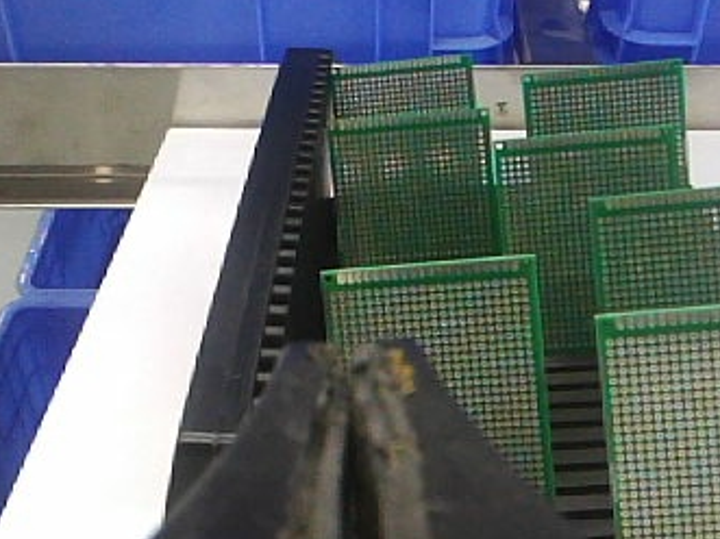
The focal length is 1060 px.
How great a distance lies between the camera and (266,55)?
586 mm

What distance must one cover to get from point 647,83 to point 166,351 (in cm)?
21.3

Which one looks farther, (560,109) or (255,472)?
(560,109)

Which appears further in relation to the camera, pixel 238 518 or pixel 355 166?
pixel 355 166

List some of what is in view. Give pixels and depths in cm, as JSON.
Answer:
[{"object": "rack", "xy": [231, 327], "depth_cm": 27.3}]

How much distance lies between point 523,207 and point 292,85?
108 mm

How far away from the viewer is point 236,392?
0.251 metres

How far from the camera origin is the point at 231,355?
263 mm

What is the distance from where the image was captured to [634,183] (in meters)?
0.361

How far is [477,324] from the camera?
0.988 feet

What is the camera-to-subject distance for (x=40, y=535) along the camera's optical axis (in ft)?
1.138

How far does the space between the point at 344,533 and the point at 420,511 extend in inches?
1.10

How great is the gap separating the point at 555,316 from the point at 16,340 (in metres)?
0.737

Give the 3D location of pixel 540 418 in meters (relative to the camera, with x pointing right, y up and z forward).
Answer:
(0.051, -0.042, 0.310)

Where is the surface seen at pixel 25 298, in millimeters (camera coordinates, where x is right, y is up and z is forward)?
(-313, -27, 1002)

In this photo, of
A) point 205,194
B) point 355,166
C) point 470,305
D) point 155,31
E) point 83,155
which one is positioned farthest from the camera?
point 83,155

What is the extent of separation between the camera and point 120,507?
0.356m

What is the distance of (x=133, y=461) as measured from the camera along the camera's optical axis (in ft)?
1.227
